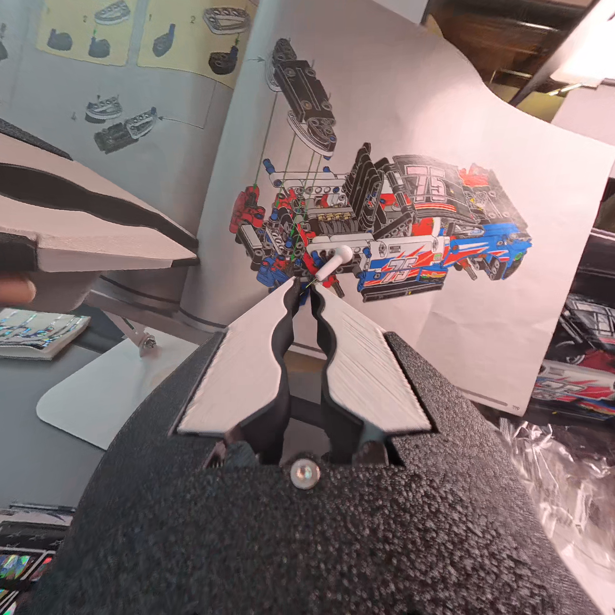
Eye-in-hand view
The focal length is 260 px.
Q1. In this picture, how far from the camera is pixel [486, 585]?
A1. 3.9 centimetres

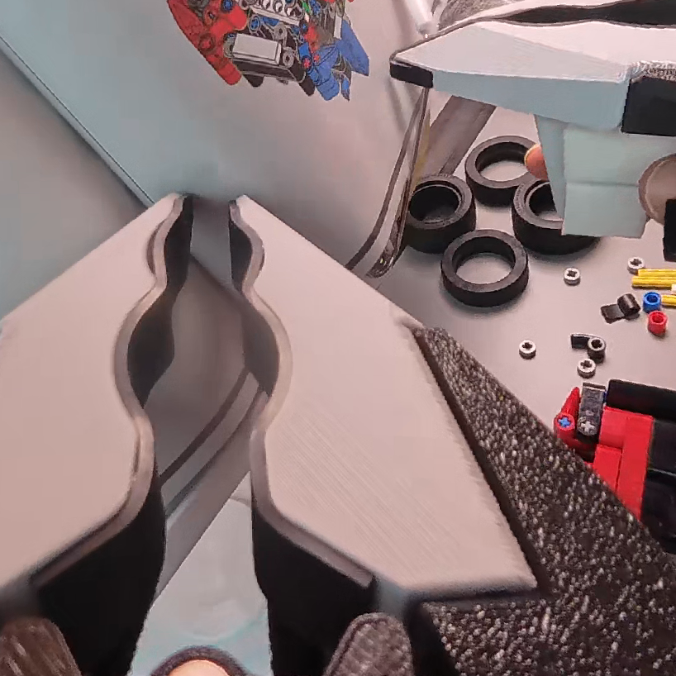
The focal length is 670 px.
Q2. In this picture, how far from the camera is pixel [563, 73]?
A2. 16.0 centimetres

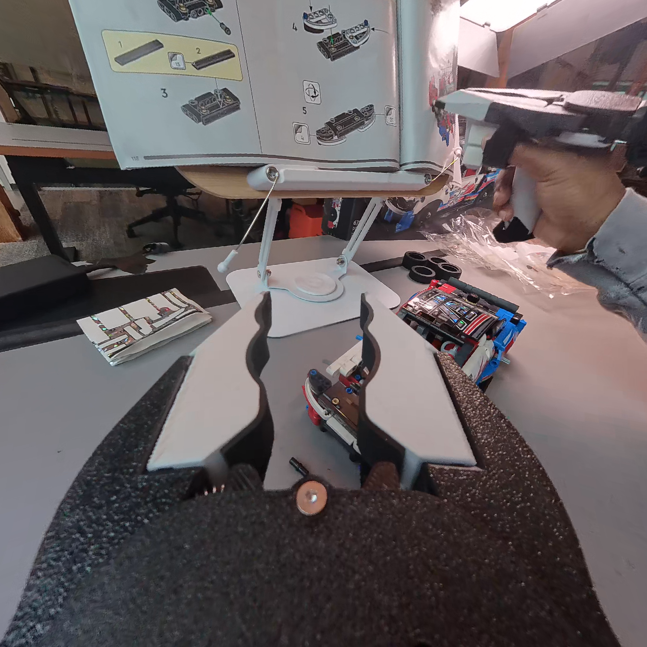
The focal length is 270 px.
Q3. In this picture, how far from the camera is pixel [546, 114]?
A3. 21.1 centimetres

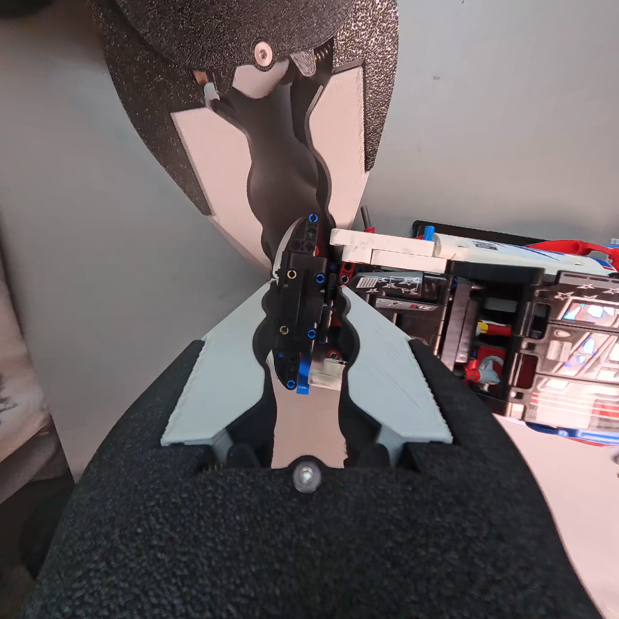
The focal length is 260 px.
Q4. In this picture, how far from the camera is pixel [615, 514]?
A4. 21.2 centimetres

